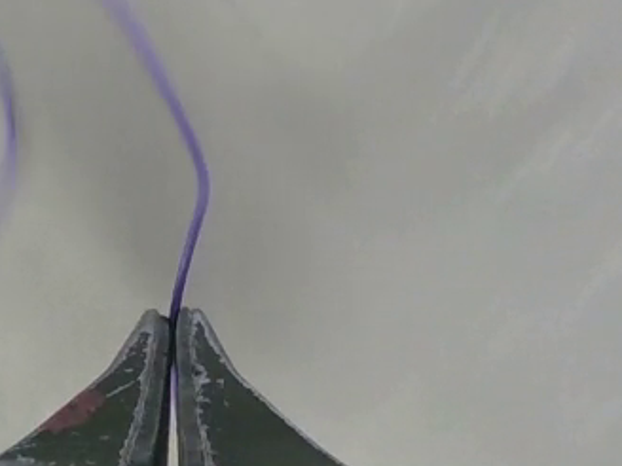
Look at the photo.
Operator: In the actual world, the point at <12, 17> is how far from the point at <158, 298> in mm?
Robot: 86 mm
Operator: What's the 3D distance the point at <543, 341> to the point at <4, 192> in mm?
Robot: 149 mm
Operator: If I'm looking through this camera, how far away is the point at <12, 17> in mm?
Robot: 191 mm
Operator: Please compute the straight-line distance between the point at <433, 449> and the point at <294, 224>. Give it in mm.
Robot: 71 mm
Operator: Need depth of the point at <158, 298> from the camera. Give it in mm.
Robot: 203 mm
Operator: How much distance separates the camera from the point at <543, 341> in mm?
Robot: 199 mm
